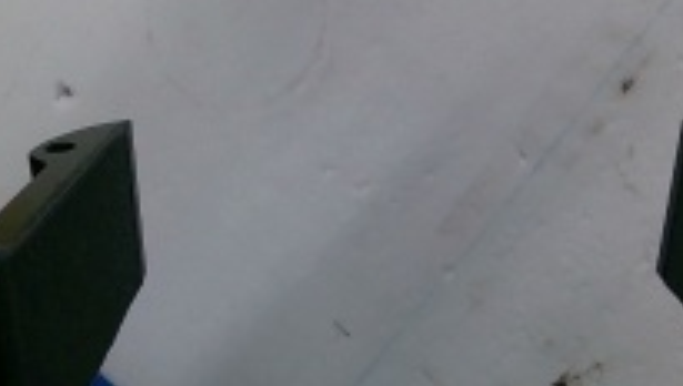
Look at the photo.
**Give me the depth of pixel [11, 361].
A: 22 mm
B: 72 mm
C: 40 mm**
B: 72 mm

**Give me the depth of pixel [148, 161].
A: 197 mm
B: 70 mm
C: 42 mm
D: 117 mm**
A: 197 mm

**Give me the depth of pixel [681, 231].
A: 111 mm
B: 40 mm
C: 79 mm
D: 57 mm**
A: 111 mm

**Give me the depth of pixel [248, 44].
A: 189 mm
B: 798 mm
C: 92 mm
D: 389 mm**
A: 189 mm

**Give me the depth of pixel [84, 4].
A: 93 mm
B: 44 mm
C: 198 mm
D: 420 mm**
C: 198 mm

